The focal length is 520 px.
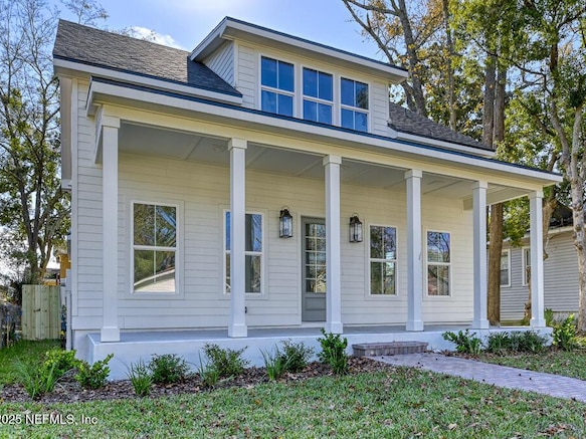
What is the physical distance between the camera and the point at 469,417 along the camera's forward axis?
14.1ft

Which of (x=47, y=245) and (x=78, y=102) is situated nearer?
(x=78, y=102)

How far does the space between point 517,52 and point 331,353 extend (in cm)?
979

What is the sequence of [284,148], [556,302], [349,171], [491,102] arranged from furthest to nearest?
[556,302] → [491,102] → [349,171] → [284,148]

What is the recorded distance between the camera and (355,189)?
10734 mm

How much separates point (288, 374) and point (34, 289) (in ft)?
27.6

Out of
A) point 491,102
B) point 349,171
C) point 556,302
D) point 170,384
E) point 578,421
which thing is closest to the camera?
point 578,421

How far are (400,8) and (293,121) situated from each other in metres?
12.3

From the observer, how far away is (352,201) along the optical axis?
35.1 ft

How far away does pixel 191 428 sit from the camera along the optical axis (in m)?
4.10

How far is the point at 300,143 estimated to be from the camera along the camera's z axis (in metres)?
7.93

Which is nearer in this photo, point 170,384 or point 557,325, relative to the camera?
point 170,384

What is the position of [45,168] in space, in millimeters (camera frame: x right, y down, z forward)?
(-8909, -1849, 18890)

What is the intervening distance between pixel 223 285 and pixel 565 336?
6.18 m

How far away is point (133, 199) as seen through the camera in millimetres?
8508

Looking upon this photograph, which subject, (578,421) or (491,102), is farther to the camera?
(491,102)

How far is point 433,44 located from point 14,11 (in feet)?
47.6

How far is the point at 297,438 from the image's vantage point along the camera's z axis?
380cm

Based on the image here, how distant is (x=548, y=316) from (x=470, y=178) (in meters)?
5.54

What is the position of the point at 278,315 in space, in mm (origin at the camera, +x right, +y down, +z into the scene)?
(-258, 1778, 9570)

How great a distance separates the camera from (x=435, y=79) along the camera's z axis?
774 inches

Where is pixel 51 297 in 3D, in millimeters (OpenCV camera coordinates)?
(-5758, 1872, 12511)

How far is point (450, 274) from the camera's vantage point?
11.7 meters
